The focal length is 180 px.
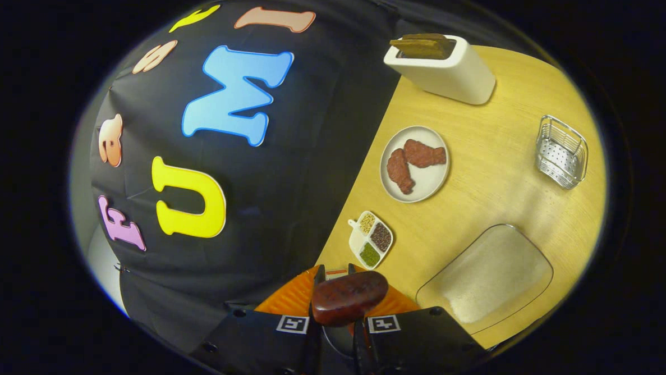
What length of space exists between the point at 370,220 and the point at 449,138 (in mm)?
336

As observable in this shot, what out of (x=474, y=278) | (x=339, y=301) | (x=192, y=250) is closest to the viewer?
(x=339, y=301)

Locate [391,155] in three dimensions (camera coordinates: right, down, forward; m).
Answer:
(0.159, -0.100, 0.466)

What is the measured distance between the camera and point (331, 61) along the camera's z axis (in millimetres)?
471

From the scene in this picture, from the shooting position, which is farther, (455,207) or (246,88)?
(246,88)

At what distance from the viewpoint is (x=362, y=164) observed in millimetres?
663

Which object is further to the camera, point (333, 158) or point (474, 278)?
point (333, 158)

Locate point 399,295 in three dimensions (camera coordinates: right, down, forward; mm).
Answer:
(40, 74, 86)

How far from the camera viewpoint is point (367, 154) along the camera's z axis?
58.9 cm

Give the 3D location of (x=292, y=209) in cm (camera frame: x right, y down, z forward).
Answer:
(-14.8, 8.8, 63.5)

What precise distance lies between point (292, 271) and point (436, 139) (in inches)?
32.17

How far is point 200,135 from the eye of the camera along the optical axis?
1.397ft

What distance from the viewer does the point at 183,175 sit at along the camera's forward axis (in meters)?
0.435

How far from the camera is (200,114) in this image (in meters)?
0.394

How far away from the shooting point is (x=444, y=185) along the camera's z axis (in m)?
0.342

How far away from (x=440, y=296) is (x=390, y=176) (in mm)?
367

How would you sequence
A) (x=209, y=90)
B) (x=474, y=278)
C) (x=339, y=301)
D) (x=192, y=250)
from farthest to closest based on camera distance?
(x=192, y=250) → (x=209, y=90) → (x=474, y=278) → (x=339, y=301)

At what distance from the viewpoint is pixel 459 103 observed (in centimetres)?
30.2

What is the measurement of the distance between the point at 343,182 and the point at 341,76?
437mm

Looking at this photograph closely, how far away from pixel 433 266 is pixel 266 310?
1.262ft

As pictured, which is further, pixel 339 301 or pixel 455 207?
pixel 455 207

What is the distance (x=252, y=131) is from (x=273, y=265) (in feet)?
2.015

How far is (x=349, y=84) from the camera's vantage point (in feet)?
1.721
